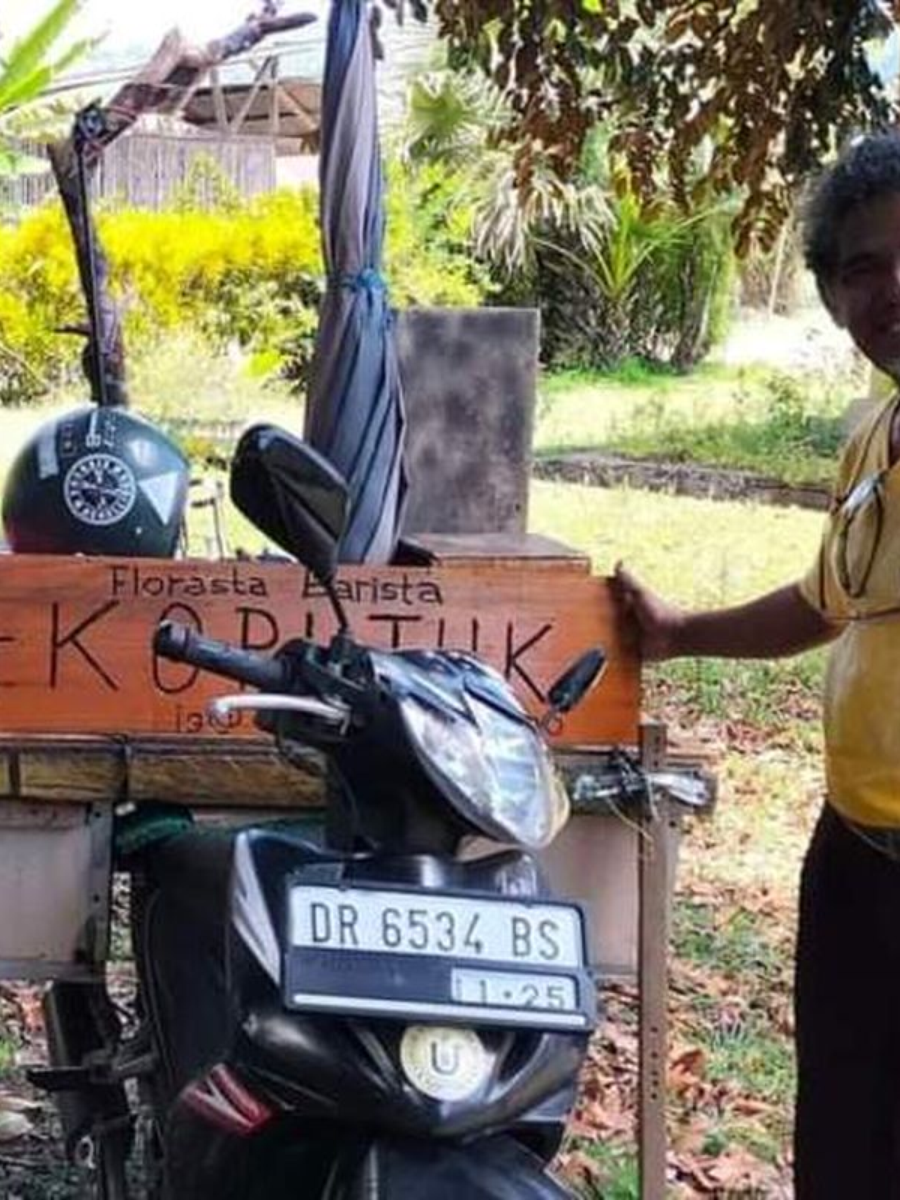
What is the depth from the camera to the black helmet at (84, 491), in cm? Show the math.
Edges: (5, 480), (191, 479)
Actual size parallel to the image plane: about 30.0 cm
Apparent size = sqrt((191 - 5)^2 + (480 - 479)^2) = 186 px
Focal length: about 1870 px
Depth = focal length * actual size / apparent size = 1870 * 30.0 / 186 = 301.6 cm
